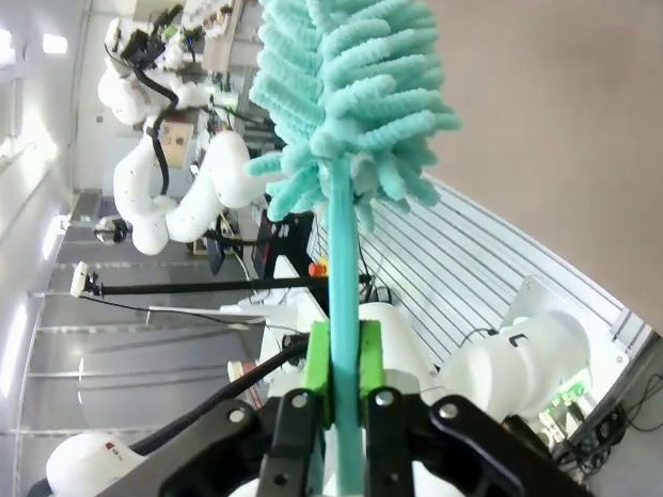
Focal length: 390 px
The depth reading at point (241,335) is 13.9 ft.
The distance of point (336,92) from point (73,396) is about 11.2 ft.
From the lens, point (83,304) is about 11.5 ft away.
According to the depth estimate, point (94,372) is 9.3 ft from the camera.
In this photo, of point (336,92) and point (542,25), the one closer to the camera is point (336,92).
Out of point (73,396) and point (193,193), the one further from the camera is point (73,396).
